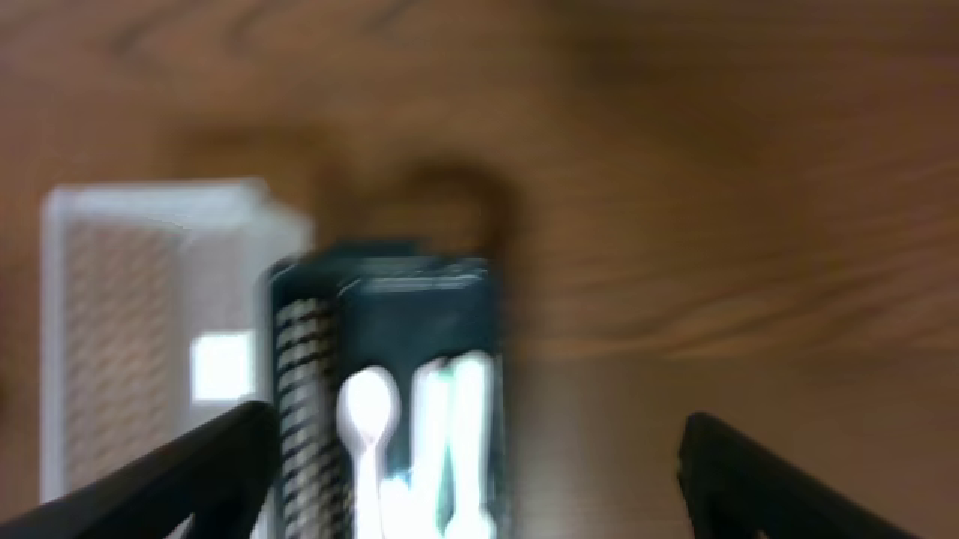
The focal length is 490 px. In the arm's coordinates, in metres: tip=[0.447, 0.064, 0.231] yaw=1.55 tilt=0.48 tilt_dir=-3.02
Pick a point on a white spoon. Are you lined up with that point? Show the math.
White spoon: at (367, 402)
Going straight down, the gripper lands at: (502, 334)
Offset right in the image ≈ -0.092 m
Offset up in the image ≈ -0.047 m
Image right, in the arm's axes = (cos(yaw), sin(yaw)) = (cos(1.55), sin(1.55)) = (0.021, 1.000)
Image up, in the arm's axes = (-sin(yaw), cos(yaw)) = (-1.000, 0.021)
Move = offset right · image right + offset up · image up = -0.092 · (0.021, 1.000) + (-0.047) · (-1.000, 0.021) = (0.045, -0.093) m
Goal = tip + move = (0.447, 0.064) + (0.045, -0.093) = (0.492, -0.029) m
Distance to move = √(0.045² + (-0.093)²) = 0.103 m
Lined up (within 0.02 m)? 0.103 ≥ 0.02, so no
